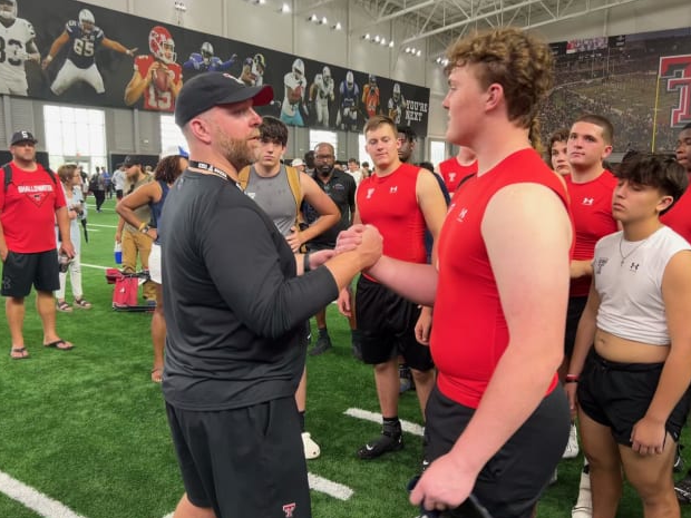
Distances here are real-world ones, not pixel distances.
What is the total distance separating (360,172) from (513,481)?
552 inches

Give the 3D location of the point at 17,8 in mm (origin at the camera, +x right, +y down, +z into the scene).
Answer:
(-9606, -7338, 15375)

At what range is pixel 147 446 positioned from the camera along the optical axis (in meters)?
3.44

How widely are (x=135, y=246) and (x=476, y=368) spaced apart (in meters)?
6.71

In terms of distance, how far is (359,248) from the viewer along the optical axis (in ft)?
5.74

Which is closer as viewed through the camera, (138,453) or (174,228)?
(174,228)

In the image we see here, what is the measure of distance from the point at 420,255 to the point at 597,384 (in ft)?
4.58

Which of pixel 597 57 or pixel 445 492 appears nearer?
pixel 445 492

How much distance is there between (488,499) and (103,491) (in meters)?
2.42

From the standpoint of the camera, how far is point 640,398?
6.70 ft

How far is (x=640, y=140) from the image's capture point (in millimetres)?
25595

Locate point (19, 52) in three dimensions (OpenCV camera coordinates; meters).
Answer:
(-9.80, -6.20, 15.80)

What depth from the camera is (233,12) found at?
21533 millimetres

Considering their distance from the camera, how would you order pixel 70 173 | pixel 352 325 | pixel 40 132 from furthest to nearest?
pixel 40 132, pixel 70 173, pixel 352 325

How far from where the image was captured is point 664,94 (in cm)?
2483

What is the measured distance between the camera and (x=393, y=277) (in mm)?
1854

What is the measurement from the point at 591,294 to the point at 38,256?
4.87 metres

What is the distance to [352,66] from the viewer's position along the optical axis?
2684 cm

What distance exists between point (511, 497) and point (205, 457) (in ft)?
3.17

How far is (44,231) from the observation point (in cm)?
506

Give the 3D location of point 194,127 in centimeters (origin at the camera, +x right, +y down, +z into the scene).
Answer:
(-49, -43, 172)

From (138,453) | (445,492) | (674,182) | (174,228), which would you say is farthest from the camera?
(138,453)

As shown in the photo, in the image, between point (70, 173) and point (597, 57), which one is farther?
point (597, 57)
